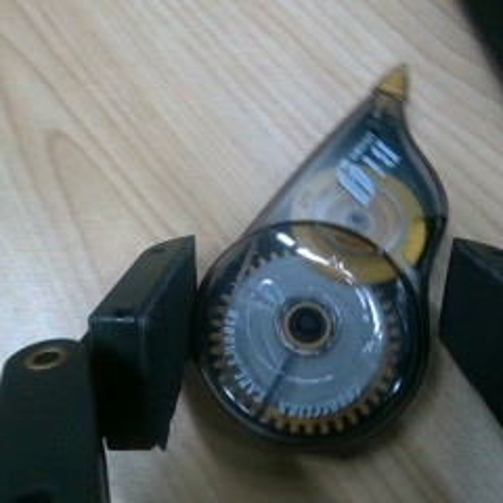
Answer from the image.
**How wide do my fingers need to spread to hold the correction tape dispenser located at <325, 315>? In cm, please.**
4.1 centimeters

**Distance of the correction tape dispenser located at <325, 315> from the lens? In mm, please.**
82 millimeters

